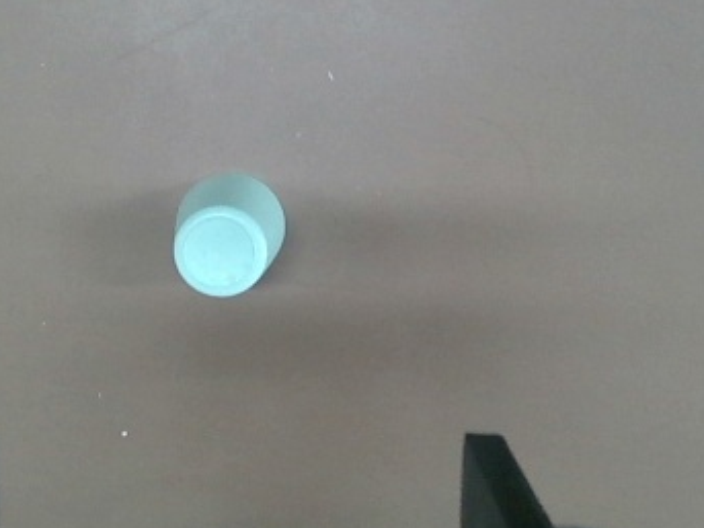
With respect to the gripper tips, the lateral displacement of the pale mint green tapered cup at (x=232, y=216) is two centimetres to the left.
